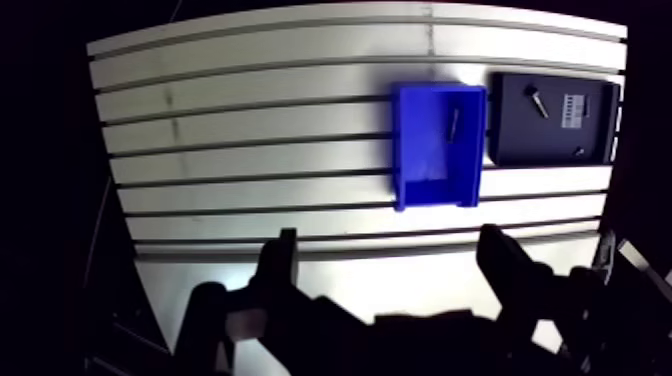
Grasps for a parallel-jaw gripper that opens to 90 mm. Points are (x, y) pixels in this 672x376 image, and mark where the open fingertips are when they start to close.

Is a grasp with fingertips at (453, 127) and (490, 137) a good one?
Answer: Yes

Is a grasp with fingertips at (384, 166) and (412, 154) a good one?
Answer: Yes

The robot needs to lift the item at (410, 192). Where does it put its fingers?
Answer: [[381, 146], [415, 142]]

